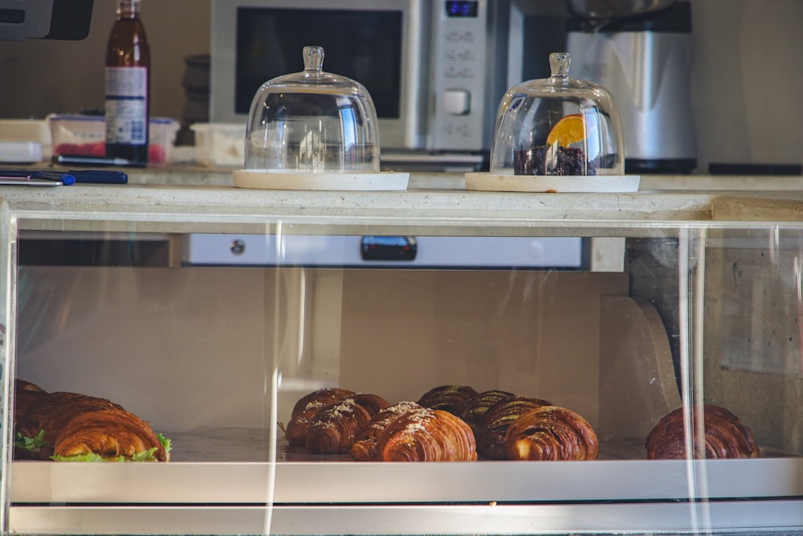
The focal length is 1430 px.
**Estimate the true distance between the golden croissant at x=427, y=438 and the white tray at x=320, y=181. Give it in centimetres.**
around 36 cm

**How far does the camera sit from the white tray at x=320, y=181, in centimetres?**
around 188 cm

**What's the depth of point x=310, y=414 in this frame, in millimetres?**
around 1820 mm

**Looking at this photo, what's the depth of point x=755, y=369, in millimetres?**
around 1873 mm

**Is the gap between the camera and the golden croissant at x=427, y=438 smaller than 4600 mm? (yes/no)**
yes

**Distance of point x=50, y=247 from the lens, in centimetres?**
around 183 cm

